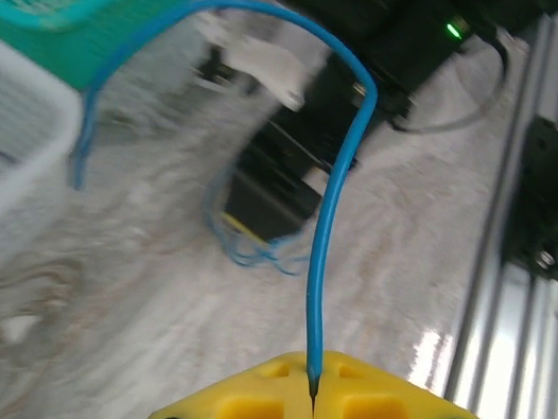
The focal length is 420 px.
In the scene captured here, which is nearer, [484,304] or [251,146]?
[251,146]

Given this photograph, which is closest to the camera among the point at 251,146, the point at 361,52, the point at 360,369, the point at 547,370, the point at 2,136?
the point at 360,369

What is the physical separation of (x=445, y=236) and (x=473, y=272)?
0.132 ft

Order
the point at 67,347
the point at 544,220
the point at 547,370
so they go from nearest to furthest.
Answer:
1. the point at 67,347
2. the point at 547,370
3. the point at 544,220

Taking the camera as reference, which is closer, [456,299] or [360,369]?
[360,369]

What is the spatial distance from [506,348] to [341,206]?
182 millimetres

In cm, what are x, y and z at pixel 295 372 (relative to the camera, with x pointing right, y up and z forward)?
(0.3, -3.1, 7.9)

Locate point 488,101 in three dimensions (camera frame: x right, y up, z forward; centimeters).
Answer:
(24.5, 12.7, 47.2)

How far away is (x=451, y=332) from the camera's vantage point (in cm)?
32.6

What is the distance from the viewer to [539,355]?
0.322 metres

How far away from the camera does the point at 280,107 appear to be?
10.23 inches

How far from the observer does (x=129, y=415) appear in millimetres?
277

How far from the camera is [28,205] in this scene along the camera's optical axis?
28.4 centimetres

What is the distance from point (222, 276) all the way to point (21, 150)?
0.186 m

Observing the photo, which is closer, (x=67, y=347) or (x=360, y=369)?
(x=360, y=369)

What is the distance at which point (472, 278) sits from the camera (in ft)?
1.160

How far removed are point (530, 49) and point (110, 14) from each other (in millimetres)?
510

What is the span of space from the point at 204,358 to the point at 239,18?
1.263 feet

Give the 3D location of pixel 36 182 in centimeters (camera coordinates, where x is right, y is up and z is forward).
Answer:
(-13.7, 1.5, 24.5)

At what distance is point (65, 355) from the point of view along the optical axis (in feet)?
0.959

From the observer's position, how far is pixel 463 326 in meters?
0.330

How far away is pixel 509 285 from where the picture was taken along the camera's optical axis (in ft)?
1.159

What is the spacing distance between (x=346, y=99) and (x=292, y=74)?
0.145 ft
